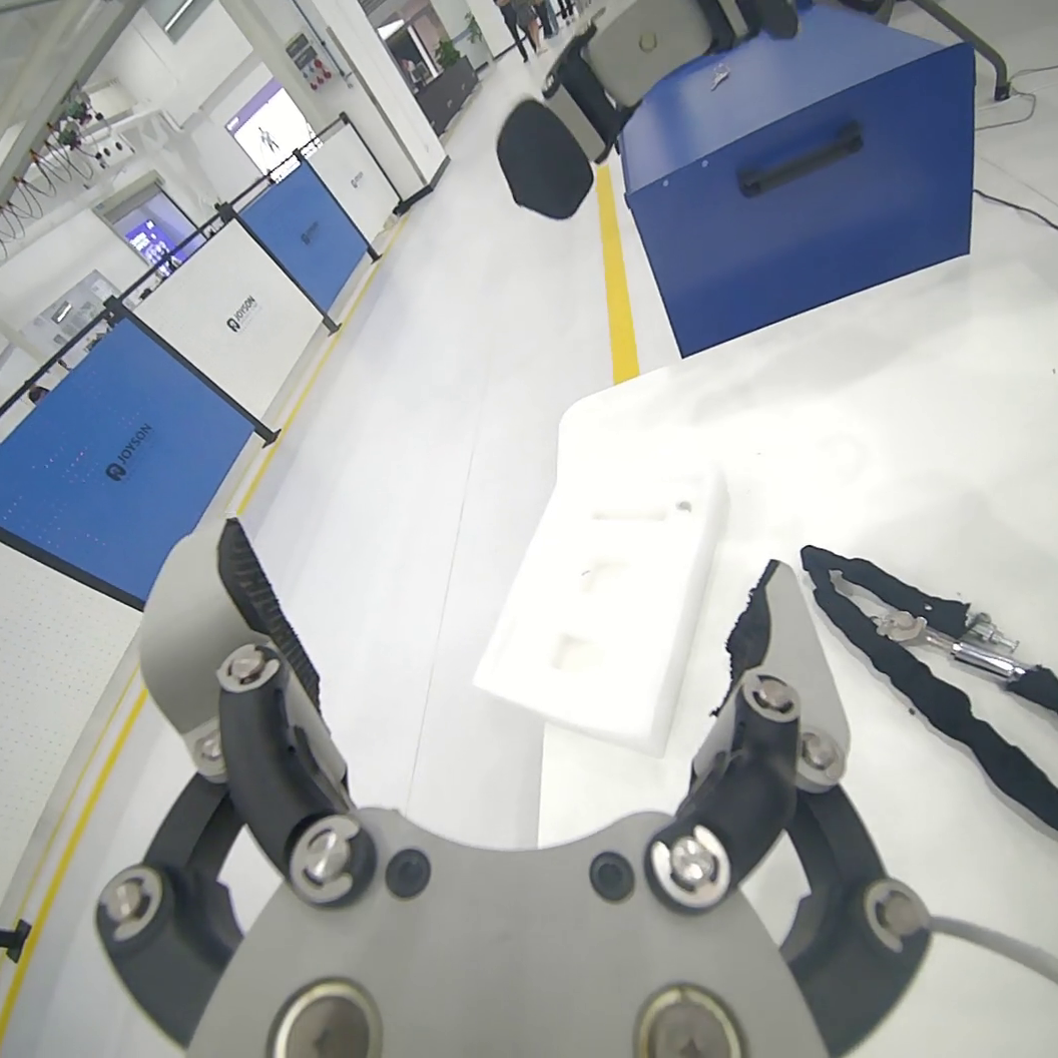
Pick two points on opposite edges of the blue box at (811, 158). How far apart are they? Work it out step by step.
Actual size ≈ 41.0 cm
Opposite edges: (636, 223), (973, 99)
Size in pixels = sqrt((973 - 636)^2 + (223 - 99)^2) = 359 px
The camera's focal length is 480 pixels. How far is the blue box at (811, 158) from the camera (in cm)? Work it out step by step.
Depth = focal length * actual size / size in pixels = 480 * 41.0 / 359 = 54.8 cm
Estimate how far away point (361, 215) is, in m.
4.83
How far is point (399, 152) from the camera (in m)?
5.12
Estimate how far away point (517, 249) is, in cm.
301.4
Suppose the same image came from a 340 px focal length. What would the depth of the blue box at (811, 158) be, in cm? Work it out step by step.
Depth = focal length * actual size / size in pixels = 340 * 41.0 / 359 = 38.8 cm
